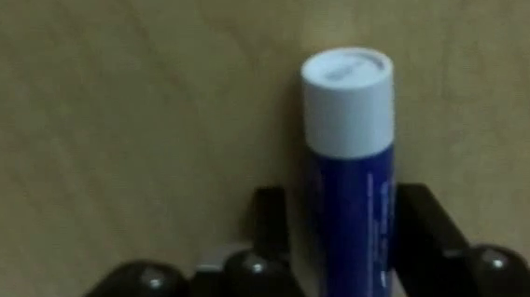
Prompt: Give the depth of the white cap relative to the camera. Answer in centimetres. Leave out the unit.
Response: 14.5

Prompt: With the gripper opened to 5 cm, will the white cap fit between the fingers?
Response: yes

